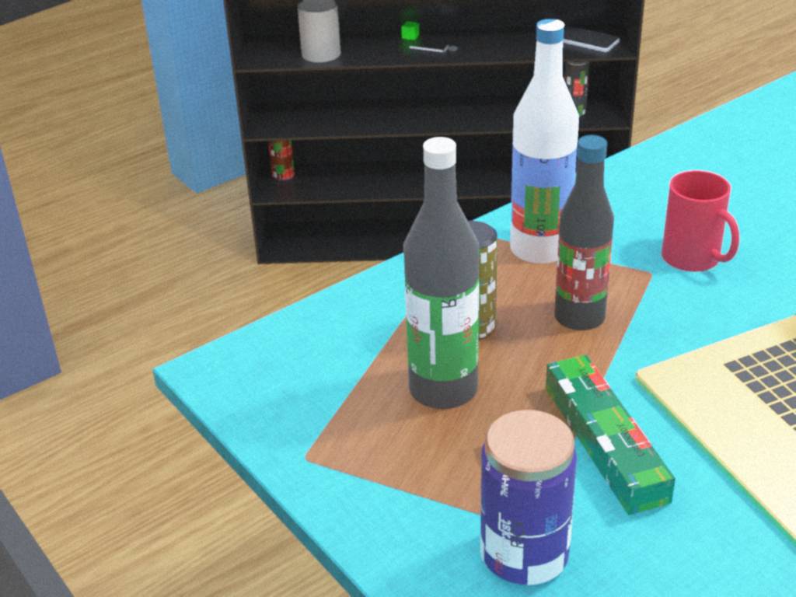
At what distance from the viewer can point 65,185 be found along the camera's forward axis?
3.149m

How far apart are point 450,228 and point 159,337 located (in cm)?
158.4

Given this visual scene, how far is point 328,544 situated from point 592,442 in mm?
283

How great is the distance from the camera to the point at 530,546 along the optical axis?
1029 millimetres

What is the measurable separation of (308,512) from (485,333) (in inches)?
12.66

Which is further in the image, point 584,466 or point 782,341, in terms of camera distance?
point 782,341

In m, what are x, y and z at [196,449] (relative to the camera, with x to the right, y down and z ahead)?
(-0.398, 0.298, 2.317)

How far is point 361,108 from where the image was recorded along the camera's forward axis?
8.905 feet

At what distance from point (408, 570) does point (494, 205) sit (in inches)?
75.45

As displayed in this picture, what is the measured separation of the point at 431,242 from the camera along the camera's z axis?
114.4cm

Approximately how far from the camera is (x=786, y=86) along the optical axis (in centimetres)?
182.8

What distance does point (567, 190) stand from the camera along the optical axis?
1419mm

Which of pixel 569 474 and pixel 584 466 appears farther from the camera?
pixel 584 466

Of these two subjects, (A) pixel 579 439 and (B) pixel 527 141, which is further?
(B) pixel 527 141

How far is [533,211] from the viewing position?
1.427 meters

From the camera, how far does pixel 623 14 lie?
8.613ft

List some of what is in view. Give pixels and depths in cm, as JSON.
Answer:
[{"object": "bottle", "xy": [542, 152], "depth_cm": 137.6}]

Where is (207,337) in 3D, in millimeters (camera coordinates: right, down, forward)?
(-423, 87, 2601)
